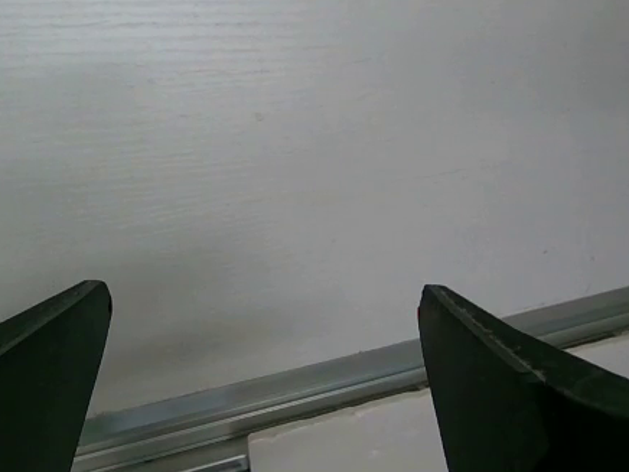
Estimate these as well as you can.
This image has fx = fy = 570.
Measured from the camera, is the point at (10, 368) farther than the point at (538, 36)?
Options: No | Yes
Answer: No
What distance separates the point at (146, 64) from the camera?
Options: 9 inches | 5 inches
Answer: 9 inches
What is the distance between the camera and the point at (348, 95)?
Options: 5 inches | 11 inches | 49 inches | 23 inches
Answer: 11 inches
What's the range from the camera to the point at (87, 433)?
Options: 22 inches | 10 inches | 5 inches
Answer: 10 inches
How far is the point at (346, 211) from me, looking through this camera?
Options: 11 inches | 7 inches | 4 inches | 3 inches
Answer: 11 inches
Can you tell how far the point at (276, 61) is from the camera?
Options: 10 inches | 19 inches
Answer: 10 inches
